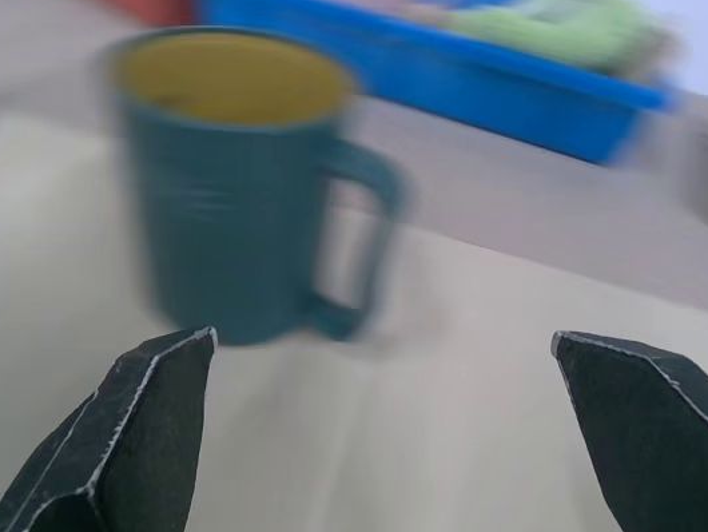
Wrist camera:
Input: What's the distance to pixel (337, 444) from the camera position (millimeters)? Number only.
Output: 177
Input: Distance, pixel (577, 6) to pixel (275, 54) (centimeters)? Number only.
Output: 28.8
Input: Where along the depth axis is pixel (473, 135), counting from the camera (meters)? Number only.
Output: 0.395
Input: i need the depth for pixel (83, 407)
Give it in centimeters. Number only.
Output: 6.9
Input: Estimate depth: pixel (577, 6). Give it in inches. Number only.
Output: 15.2
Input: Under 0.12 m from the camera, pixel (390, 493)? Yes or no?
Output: no
